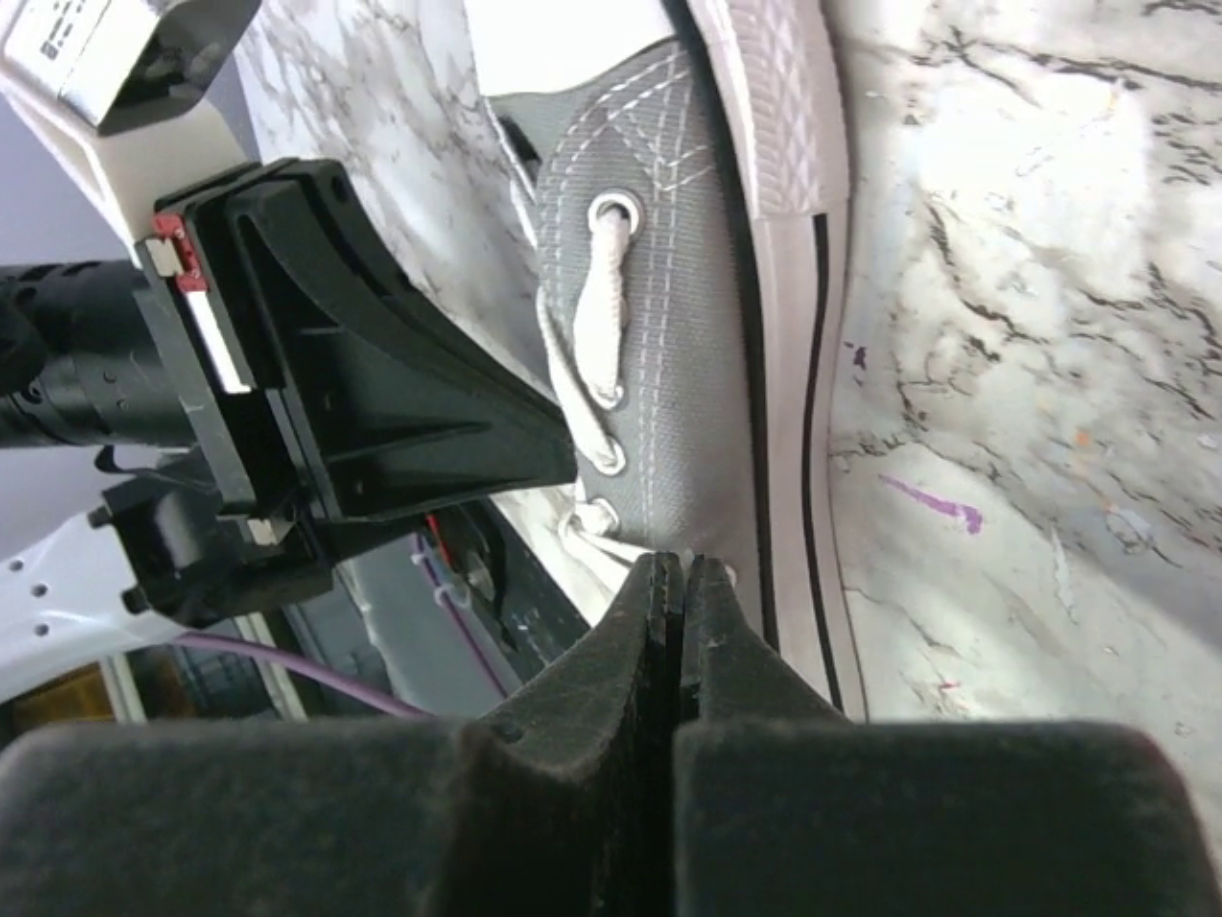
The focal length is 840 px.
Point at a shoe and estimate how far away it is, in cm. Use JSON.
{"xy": [662, 100], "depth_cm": 13.5}
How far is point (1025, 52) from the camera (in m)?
0.122
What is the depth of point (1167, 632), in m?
0.139
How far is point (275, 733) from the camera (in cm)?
3.3
